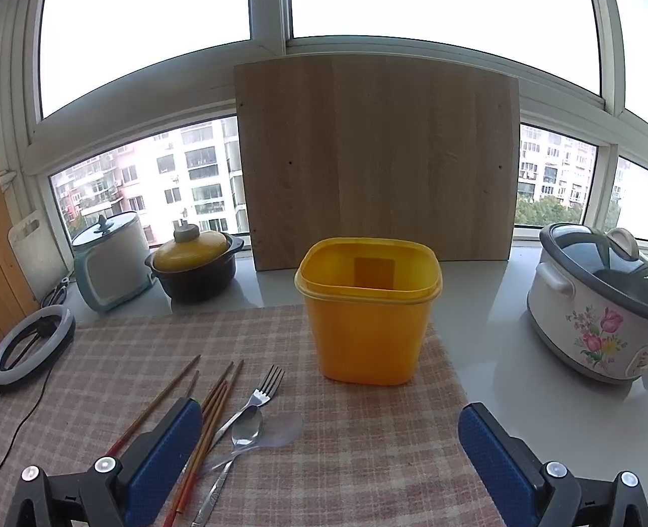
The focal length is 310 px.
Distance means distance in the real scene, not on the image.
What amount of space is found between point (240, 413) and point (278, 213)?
0.371 m

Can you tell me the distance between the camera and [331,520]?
0.669ft

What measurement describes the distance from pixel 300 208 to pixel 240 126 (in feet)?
0.629

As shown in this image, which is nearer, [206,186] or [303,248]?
[303,248]

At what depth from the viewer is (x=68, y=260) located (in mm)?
680

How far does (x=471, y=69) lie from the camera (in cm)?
46.6

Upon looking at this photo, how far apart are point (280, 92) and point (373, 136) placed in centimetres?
18.2

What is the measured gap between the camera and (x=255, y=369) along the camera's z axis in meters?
0.379

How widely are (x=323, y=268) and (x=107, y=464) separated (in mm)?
327

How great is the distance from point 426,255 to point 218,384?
29.7cm

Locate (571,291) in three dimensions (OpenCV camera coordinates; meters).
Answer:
(0.310, 0.021, 0.298)

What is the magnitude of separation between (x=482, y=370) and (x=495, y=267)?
316mm

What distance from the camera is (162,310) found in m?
0.516

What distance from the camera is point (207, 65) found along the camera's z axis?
1.574ft

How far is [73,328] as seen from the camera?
0.465 meters

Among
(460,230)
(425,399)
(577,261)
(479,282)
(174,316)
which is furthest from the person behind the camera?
(460,230)

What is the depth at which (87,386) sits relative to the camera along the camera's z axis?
34.5 cm

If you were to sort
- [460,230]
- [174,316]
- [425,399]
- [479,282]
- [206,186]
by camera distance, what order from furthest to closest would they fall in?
1. [206,186]
2. [460,230]
3. [479,282]
4. [174,316]
5. [425,399]

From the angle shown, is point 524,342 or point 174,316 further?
point 174,316

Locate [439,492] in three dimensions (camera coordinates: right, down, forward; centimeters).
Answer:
(11.0, 20.9, 21.5)

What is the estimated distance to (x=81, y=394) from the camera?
1.084ft

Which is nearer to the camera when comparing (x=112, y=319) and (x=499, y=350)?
(x=499, y=350)

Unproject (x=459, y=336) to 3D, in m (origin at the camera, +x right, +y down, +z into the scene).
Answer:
(0.197, 0.101, 0.412)
